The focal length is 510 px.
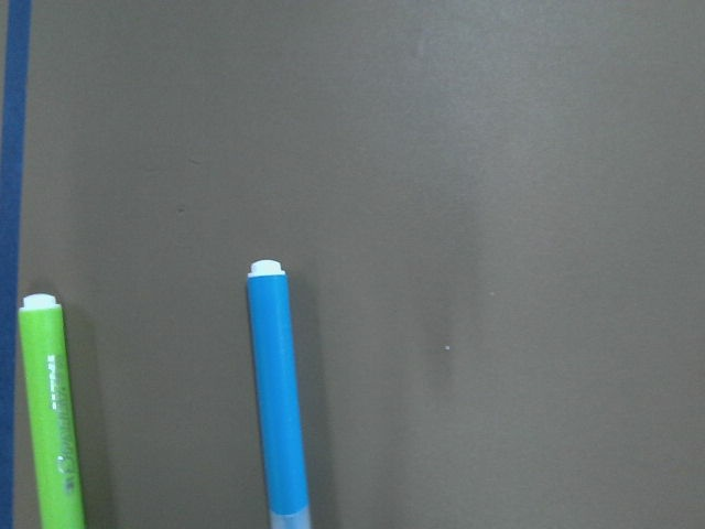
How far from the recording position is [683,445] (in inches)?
8.09

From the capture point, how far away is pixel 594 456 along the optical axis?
206 mm

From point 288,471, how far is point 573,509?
0.381ft

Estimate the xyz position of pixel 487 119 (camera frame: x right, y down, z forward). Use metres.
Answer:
(0.057, -0.060, 0.213)

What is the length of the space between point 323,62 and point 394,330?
0.12 meters

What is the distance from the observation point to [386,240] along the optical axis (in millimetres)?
212

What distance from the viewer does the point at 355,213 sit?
0.21 meters

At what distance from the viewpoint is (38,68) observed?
0.714ft

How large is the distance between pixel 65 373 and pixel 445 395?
15.3cm

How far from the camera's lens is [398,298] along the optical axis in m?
0.21

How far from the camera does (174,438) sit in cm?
20.9

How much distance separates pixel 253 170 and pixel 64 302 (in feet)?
0.32

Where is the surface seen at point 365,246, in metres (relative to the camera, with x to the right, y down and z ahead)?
(0.005, -0.007, 0.212)

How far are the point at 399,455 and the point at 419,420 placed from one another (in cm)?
1.6

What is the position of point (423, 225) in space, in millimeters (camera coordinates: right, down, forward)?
(29, -16, 212)

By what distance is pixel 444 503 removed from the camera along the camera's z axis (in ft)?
0.68

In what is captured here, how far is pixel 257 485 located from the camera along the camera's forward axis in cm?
20.7
